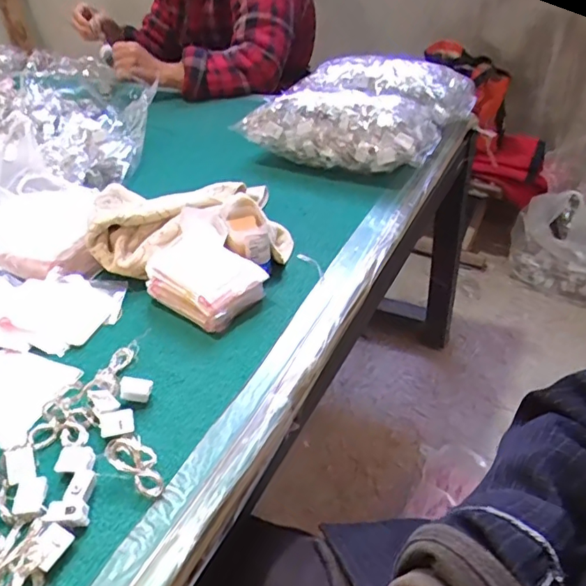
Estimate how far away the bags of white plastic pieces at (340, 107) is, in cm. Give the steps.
Opposite edges: (247, 115), (471, 113)
Actual size: about 37.0 cm
Apparent size = sqrt((471 - 247)^2 + (115 - 113)^2) = 224 px
Focal length: about 530 px
Depth = focal length * actual size / apparent size = 530 * 37.0 / 224 = 87.5 cm
